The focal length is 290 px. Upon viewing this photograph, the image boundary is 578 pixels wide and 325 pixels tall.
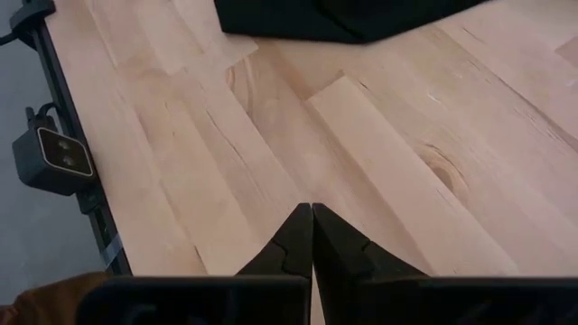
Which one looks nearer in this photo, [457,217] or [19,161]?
[457,217]

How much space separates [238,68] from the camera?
0.28 meters

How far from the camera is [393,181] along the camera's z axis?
0.722 ft

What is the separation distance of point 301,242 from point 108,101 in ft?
1.02

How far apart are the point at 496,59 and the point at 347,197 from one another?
16.9 cm

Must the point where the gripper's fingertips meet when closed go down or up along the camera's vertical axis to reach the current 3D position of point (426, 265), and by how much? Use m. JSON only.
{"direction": "down", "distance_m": 0.050}

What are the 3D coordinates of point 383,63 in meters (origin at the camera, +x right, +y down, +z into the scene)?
(0.085, -0.089, 0.255)

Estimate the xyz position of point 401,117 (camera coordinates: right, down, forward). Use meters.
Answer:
(0.093, -0.038, 0.236)

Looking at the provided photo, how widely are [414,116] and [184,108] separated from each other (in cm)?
20.6

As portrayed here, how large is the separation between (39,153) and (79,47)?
18.0 cm

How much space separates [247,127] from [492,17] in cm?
23.3

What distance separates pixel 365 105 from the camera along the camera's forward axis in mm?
245

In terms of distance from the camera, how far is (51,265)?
45.54 inches

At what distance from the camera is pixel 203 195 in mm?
246

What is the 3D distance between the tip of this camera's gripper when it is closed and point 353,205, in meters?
0.12

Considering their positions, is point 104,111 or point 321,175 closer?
point 321,175

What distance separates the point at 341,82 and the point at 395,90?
45 mm

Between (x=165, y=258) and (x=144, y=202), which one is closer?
(x=165, y=258)

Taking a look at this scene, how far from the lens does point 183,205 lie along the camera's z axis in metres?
0.25

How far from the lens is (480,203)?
8.03 inches

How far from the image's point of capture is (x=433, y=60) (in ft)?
0.81

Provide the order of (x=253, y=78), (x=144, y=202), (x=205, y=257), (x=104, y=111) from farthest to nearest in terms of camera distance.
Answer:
1. (x=104, y=111)
2. (x=253, y=78)
3. (x=144, y=202)
4. (x=205, y=257)

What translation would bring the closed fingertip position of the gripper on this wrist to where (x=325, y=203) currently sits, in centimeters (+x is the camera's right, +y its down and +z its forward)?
(2.0, 1.1, 11.5)

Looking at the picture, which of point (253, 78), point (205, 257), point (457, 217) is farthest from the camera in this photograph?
point (253, 78)

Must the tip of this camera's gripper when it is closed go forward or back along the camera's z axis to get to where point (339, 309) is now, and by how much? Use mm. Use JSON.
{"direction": "back", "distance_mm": 38}

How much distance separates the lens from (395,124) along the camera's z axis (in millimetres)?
235

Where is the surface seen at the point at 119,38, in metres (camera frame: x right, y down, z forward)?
(-0.190, -0.145, 0.332)
